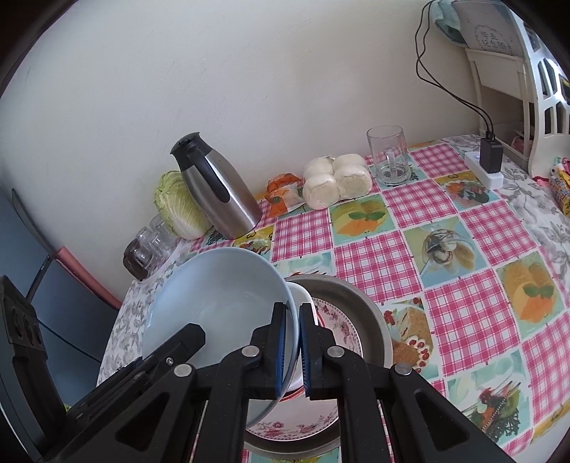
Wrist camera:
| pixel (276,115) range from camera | 50.3 centimeters. |
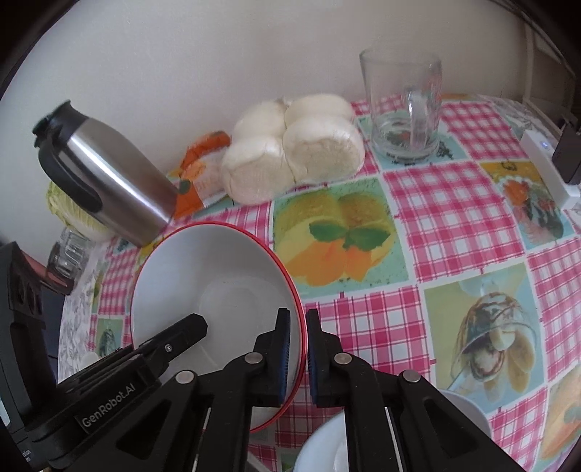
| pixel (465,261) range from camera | 14.4 centimeters. |
